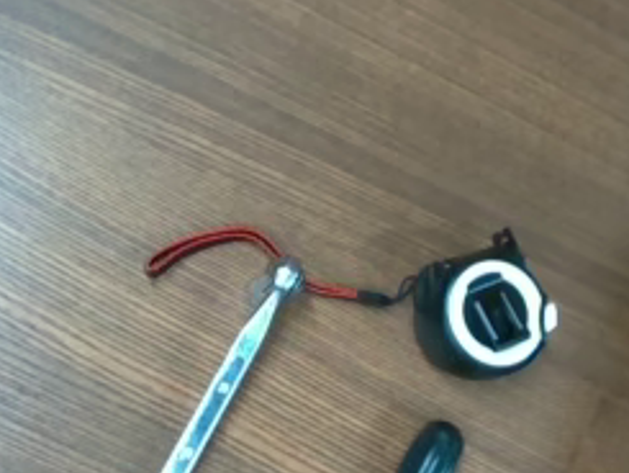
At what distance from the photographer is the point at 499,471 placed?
1.248ft

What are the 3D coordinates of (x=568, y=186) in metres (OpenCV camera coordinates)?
(0.128, -0.026, 0.420)

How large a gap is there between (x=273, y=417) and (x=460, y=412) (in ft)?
0.283

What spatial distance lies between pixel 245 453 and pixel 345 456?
4.4 centimetres

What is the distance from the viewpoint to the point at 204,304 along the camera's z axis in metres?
0.364

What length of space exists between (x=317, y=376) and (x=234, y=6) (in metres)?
0.178

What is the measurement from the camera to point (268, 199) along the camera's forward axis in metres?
0.380

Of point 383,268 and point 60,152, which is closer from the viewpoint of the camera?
point 60,152

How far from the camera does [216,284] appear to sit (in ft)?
1.203

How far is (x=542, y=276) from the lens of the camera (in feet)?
1.332

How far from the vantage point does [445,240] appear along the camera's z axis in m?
0.398

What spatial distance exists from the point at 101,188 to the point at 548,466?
9.33 inches

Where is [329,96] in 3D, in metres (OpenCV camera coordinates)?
(0.007, -0.067, 0.398)

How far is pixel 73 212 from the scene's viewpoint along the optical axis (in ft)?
1.174

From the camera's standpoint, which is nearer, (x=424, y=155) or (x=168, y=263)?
(x=168, y=263)

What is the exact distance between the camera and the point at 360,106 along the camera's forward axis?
401mm

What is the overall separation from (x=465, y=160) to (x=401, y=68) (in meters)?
0.056

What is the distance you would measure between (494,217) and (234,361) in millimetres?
145

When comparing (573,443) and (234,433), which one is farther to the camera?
(573,443)

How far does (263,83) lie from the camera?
0.391 m

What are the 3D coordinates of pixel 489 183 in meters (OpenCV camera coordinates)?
(0.086, -0.026, 0.409)
